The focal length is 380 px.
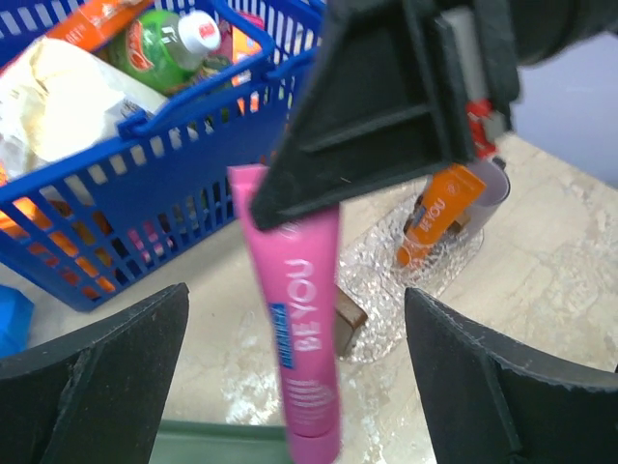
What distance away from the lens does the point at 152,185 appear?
32.0 centimetres

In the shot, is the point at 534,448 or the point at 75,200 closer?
the point at 534,448

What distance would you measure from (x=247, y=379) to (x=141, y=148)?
9.06 inches

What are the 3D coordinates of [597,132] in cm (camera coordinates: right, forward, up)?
(44.6, 58.7, 16.1)

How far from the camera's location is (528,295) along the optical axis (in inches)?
17.75

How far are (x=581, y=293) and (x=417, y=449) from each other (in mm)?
292

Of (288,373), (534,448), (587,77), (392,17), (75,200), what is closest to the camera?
(534,448)

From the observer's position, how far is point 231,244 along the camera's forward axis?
0.45 meters

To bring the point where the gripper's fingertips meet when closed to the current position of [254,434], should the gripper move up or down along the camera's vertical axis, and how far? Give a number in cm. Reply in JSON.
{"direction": "down", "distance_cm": 14.4}

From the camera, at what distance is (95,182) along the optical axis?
276 millimetres

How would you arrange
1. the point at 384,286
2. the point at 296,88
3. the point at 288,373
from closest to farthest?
the point at 288,373 < the point at 296,88 < the point at 384,286

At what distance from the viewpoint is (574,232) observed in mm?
520

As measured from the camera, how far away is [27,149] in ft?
0.81

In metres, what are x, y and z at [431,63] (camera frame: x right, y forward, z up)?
(0.039, 0.126, 0.058)

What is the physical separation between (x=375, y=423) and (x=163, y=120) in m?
0.32

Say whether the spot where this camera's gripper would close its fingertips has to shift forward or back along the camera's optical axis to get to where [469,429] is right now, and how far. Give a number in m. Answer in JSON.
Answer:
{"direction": "back", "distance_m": 0.060}

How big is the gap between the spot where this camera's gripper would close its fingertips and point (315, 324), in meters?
0.02

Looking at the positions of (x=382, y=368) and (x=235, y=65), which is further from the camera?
(x=382, y=368)

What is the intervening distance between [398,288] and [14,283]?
1.379ft

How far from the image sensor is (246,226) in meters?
0.16

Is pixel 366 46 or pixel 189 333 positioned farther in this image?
pixel 189 333

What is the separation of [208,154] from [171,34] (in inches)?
3.96

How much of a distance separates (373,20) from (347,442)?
33.6cm

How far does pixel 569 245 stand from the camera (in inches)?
19.89

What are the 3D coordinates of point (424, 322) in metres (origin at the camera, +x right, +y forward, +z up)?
(0.035, 0.122, -0.028)

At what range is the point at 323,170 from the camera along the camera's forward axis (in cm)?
14.7

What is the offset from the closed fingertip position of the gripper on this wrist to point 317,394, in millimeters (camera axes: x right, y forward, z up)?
(9, 21, -48)
